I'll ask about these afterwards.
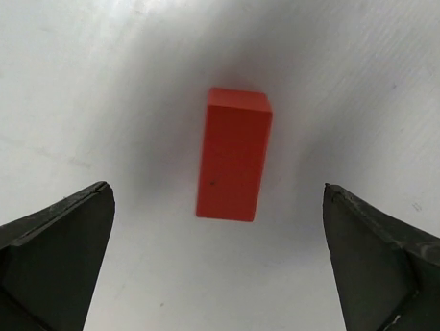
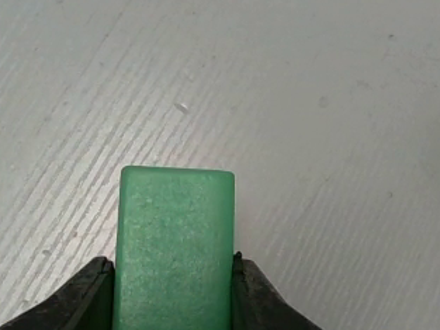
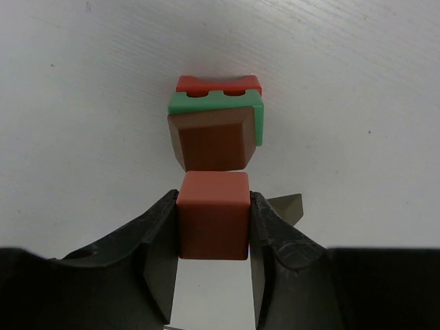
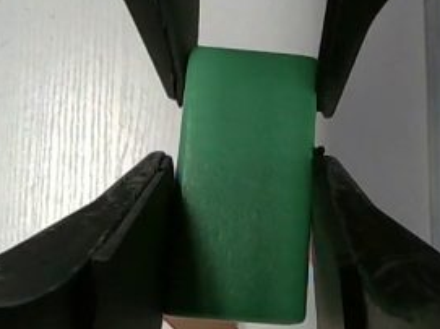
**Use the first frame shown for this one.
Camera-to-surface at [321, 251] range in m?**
Maybe 0.234 meters.

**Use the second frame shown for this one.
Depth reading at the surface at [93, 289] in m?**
0.115 meters or so.

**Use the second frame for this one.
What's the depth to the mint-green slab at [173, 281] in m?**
About 0.135 meters.

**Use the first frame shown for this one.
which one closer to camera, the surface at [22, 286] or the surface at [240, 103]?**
The surface at [22, 286], it seems.

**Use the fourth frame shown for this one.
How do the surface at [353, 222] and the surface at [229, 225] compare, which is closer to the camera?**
The nearer one is the surface at [353, 222].

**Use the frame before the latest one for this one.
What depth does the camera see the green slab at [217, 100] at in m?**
That's 0.190 meters.

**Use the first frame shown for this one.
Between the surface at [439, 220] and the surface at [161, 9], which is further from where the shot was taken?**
I'd go with the surface at [439, 220].

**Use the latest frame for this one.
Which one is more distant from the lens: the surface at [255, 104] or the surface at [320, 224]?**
Probably the surface at [255, 104].

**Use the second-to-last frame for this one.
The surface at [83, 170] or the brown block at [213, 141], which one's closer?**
It looks like the brown block at [213, 141] is nearer.

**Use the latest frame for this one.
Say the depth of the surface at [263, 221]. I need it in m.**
Somewhere near 0.137 meters.

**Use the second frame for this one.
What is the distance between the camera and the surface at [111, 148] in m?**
About 0.204 meters.

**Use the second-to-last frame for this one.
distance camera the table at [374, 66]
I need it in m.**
0.235 meters from the camera.

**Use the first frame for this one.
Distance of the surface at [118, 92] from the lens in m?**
About 0.187 meters from the camera.

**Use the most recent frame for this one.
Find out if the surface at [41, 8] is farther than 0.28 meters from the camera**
Yes

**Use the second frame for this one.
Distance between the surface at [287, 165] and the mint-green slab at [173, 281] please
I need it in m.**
About 0.089 meters apart.

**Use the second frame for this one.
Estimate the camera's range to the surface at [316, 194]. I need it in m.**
Its depth is about 0.209 meters.

